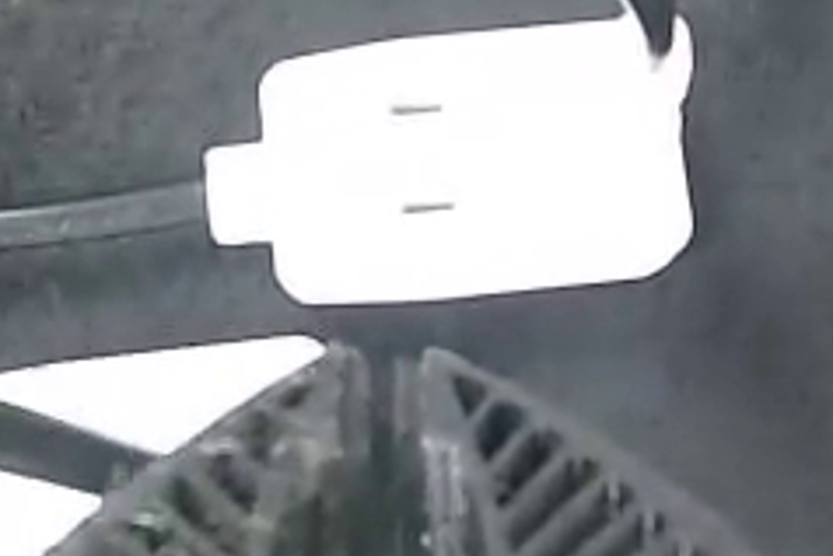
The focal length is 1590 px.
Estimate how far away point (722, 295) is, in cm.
19.8
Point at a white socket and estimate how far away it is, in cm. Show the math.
Pixel: (456, 180)
Edge pixels: (204, 190), (681, 145)
Apparent size = √((681 - 204)² + (190 - 145)²) = 479 px
Real size ≈ 5.6 cm
Depth = focal length × real size / apparent size = 1590 × 5.6 / 479 = 18.6 cm
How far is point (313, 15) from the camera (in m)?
0.200
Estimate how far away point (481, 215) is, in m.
0.180
